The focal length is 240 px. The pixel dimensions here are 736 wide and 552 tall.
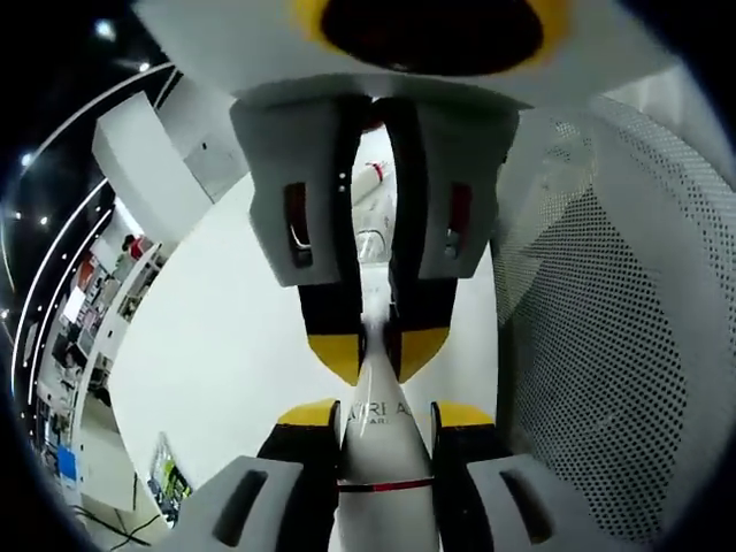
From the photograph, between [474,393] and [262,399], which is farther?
[262,399]

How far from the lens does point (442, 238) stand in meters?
0.07

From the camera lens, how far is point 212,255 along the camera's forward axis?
0.50 metres

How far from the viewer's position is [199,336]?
0.31 meters

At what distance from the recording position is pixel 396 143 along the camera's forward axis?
2.64 inches

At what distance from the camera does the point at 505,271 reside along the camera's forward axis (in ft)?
0.70

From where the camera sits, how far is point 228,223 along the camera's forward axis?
60.6 centimetres

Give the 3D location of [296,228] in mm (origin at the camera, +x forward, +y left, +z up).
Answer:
(71, 26, 20)

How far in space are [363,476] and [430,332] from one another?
0.06 metres

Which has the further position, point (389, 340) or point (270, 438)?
point (389, 340)

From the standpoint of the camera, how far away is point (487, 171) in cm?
6.2

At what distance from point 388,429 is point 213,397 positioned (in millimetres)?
262

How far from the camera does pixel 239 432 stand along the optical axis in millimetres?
185

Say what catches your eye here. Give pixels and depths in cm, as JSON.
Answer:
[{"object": "white counter", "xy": [231, 381], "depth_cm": 23.1}]

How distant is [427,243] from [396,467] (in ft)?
0.25

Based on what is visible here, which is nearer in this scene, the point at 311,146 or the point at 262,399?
the point at 311,146

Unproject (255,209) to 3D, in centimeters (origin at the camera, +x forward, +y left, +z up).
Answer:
(6.3, 3.7, 2.4)
